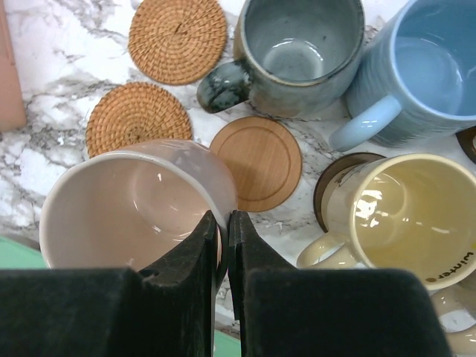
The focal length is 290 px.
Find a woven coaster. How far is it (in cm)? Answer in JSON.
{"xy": [177, 36], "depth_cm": 28.4}
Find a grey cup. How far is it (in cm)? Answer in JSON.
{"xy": [298, 47], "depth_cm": 26.3}
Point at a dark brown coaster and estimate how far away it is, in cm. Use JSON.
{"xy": [349, 160], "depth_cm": 26.7}
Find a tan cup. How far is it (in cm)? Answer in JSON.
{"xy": [400, 212], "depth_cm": 25.4}
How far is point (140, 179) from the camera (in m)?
0.193
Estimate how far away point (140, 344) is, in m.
0.033
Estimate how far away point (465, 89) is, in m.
0.243
